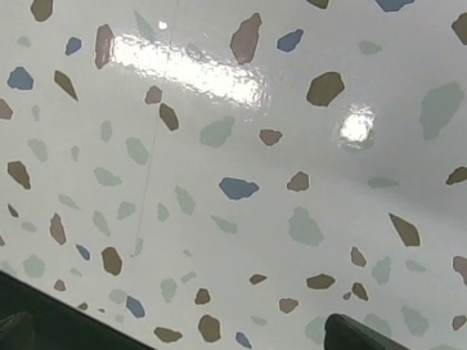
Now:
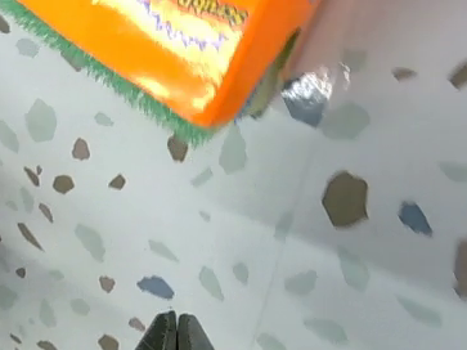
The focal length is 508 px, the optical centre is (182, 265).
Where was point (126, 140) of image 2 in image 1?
out of view
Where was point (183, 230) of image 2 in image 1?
out of view
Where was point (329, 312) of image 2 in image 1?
out of view
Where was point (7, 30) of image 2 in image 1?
out of view
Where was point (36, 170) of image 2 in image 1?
out of view
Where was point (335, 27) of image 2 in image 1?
out of view
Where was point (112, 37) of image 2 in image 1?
out of view
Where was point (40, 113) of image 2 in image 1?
out of view
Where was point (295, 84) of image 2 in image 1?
out of view
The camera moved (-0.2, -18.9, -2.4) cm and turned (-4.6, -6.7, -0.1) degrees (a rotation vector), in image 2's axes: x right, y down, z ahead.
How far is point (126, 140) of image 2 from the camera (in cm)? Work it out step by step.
In image 1: out of view, so can't triangulate
Estimated depth ≈ 19.0 cm
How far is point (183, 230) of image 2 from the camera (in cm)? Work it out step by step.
In image 1: out of view, so can't triangulate
Estimated depth ≈ 19.7 cm
